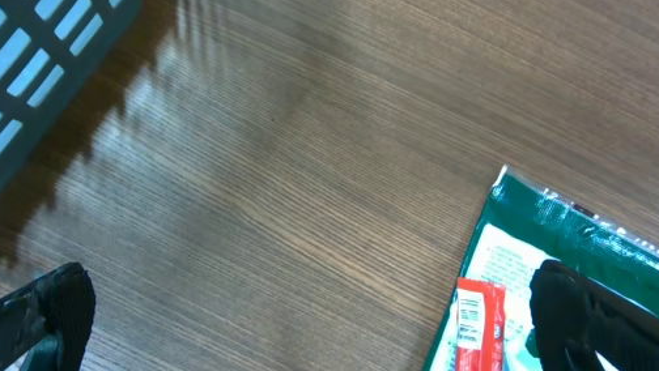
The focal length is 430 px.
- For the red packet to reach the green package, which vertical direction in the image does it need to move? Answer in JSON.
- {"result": "up"}
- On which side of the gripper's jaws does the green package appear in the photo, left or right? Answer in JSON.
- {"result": "right"}
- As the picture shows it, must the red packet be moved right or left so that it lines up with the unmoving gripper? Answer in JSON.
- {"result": "left"}
